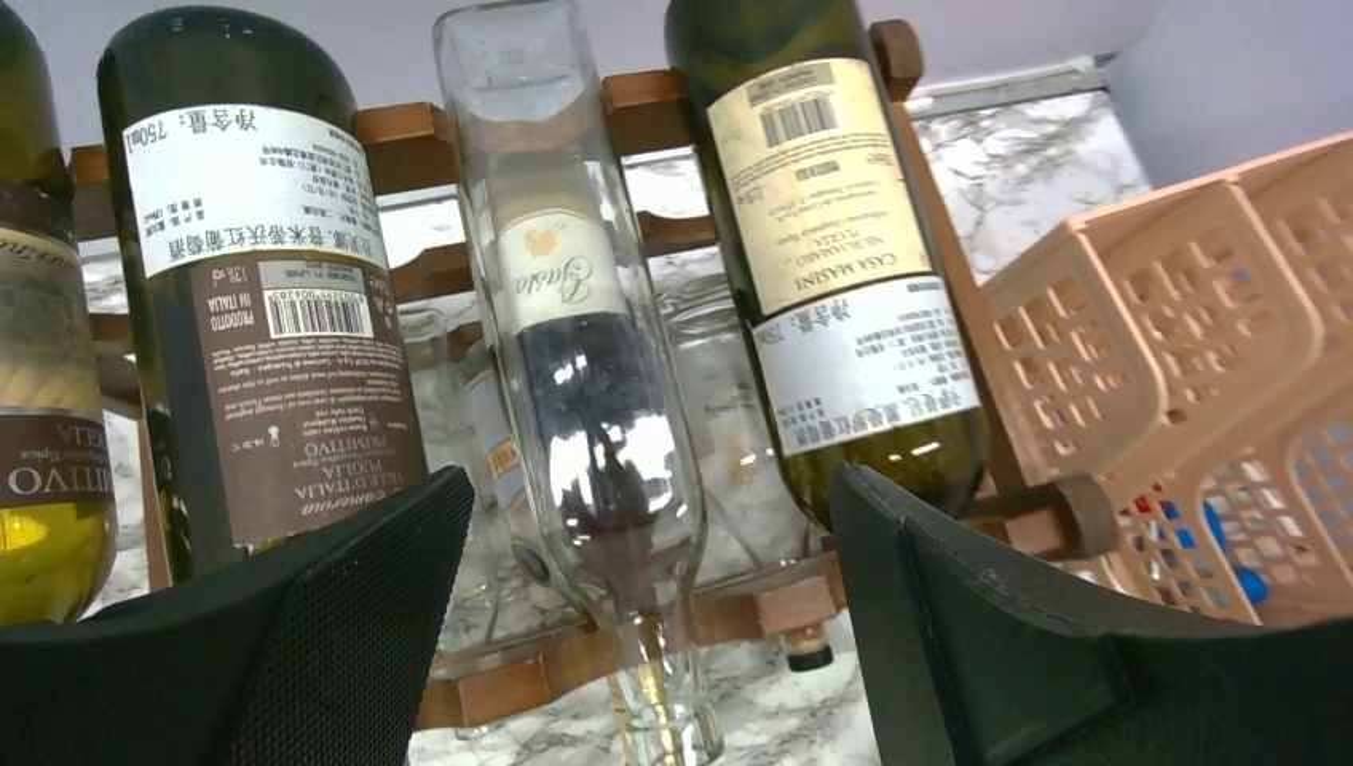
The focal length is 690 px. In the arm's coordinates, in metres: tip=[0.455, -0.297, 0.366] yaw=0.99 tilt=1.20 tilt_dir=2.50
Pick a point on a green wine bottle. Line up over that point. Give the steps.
Green wine bottle: at (58, 509)
Where the gripper would land: (626, 519)
Offset right in the image ≈ -0.161 m
Offset up in the image ≈ 0.002 m
Image right, in the arm's axes = (cos(yaw), sin(yaw)) = (cos(0.99), sin(0.99)) = (0.549, 0.836)
Image up, in the arm's axes = (-sin(yaw), cos(yaw)) = (-0.836, 0.549)
Move = offset right × image right + offset up × image up = -0.161 × (0.549, 0.836) + 0.002 × (-0.836, 0.549) = (-0.090, -0.133) m
Goal = tip + move = (0.455, -0.297) + (-0.090, -0.133) = (0.365, -0.430) m
Length of the move = √((-0.090)² + (-0.133)²) = 0.161 m
Lined up before the move (within 0.02 m)? 0.161 ≥ 0.02, so no
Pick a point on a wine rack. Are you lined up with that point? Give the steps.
Wine rack: at (1036, 509)
Where the gripper would land: (626, 519)
Offset right in the image ≈ 0.150 m
Offset up in the image ≈ 0.007 m
Image right, in the arm's axes = (cos(yaw), sin(yaw)) = (cos(0.99), sin(0.99)) = (0.549, 0.836)
Image up, in the arm's axes = (-sin(yaw), cos(yaw)) = (-0.836, 0.549)
Move = offset right × image right + offset up × image up = 0.150 × (0.549, 0.836) + 0.007 × (-0.836, 0.549) = (0.076, 0.129) m
Goal = tip + move = (0.455, -0.297) + (0.076, 0.129) = (0.531, -0.168) m
Length of the move = √(0.076² + 0.129²) = 0.150 m
Lined up (within 0.02 m)? 0.150 ≥ 0.02, so no
